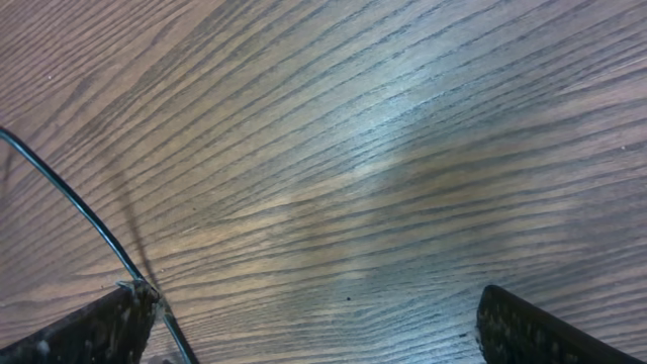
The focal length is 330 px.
From the camera, how far is the spot at (x=585, y=254)? A rough figure will do.
=> 14 cm.
At what distance from the camera does the spot at (x=224, y=90) appear? A rough figure will do.
=> 19 cm.
Guess how far the spot at (x=190, y=146) is from the lens. A rough figure will do.
=> 20 cm.
What's the depth to the spot at (x=583, y=198)? A rough figure will do.
=> 14 cm.
Distance of the spot at (x=349, y=210) from camera < 30 cm? Return a boolean.
=> True
Q: distance between the spot at (x=585, y=254) and the spot at (x=284, y=97)? A rough figure will do.
=> 16 cm.
Roughly how far is the spot at (x=583, y=198) from the spot at (x=190, y=146) in the actual scene? A rough figure will do.
=> 20 cm.
How far does the camera sit from the spot at (x=284, y=97)? A rough figure will do.
=> 18 cm.
